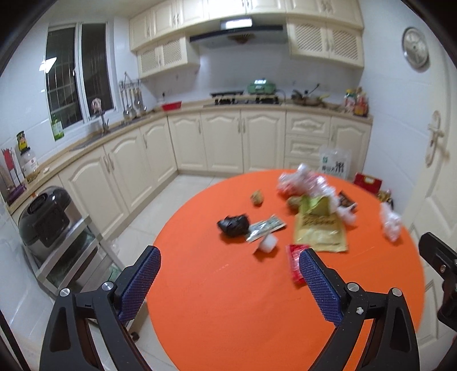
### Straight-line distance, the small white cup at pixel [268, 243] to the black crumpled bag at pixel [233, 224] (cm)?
8.4

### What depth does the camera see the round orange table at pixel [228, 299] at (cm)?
26.0

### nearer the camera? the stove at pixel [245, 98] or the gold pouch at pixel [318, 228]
gold pouch

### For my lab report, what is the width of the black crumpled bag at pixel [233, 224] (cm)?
4.6

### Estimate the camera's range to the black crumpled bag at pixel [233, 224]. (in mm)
369

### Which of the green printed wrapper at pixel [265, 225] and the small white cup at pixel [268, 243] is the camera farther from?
green printed wrapper

